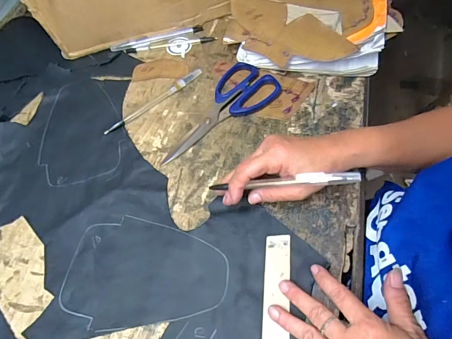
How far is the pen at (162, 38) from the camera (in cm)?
50.7
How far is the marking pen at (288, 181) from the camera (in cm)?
31.5
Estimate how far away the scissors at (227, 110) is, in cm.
42.8
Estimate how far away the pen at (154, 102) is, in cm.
44.4
